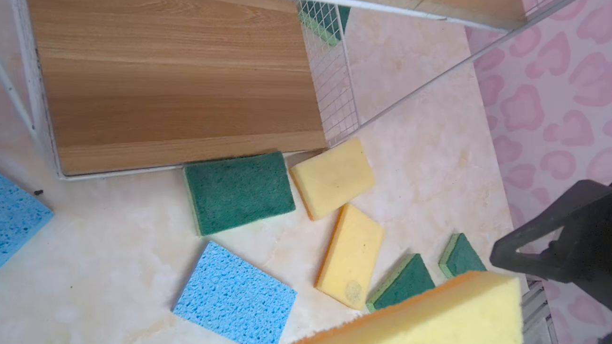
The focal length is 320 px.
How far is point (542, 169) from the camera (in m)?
0.658
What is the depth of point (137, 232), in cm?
30.8
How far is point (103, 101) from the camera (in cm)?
29.6
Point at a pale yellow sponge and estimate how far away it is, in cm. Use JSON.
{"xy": [332, 177], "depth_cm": 41.3}
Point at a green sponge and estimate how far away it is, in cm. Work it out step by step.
Location: (238, 189)
Edges: (192, 201), (287, 177)
Apparent size = √((287 − 192)² + (201 − 177)²) = 98 px
Real size ≈ 11.1 cm
Depth = focal length × real size ÷ apparent size = 320 × 11.1 ÷ 98 = 36.2 cm
